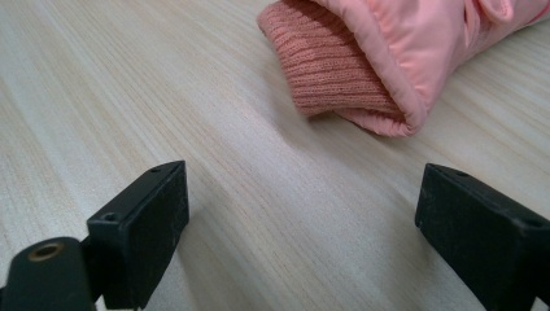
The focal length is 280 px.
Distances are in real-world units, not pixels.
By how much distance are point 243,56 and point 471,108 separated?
0.11 meters

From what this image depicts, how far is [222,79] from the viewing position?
0.441 ft

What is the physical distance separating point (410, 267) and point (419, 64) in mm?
68

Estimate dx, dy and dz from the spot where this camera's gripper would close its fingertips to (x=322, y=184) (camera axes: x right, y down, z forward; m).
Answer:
(0.010, 0.005, -0.003)

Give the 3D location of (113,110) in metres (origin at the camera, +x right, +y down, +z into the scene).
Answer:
(-0.072, -0.020, 0.126)

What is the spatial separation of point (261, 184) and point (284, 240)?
0.02 meters

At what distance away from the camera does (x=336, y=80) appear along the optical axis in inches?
3.94

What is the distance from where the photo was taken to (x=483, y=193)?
0.07 meters

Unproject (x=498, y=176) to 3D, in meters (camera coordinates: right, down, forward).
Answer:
(0.090, 0.009, 0.112)

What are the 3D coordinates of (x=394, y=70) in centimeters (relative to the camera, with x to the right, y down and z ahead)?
(3.9, -2.7, 9.0)

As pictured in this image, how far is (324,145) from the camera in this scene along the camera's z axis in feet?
0.38

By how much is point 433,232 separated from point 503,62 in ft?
0.38

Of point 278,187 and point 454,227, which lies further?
point 278,187

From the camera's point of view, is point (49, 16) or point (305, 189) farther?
point (49, 16)

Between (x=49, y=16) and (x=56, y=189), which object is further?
(x=49, y=16)

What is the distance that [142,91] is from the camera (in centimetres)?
13.1

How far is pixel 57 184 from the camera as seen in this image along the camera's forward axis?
10.8 cm

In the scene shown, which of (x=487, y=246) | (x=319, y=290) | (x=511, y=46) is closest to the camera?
(x=487, y=246)

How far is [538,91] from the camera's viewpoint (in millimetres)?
134

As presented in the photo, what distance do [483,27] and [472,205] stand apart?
3.21 inches

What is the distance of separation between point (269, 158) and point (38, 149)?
0.10 metres

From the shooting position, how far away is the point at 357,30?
8.7cm

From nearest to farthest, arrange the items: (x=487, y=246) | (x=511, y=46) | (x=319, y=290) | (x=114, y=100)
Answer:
(x=487, y=246) < (x=319, y=290) < (x=114, y=100) < (x=511, y=46)

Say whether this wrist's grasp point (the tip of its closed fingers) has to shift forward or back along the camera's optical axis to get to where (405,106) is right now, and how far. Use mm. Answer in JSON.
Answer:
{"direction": "back", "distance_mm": 19}

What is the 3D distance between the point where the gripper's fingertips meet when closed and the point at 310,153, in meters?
0.01

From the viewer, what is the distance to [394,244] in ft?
0.32

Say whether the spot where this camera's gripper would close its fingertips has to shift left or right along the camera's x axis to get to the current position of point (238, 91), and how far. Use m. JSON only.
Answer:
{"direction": "left", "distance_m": 0.026}
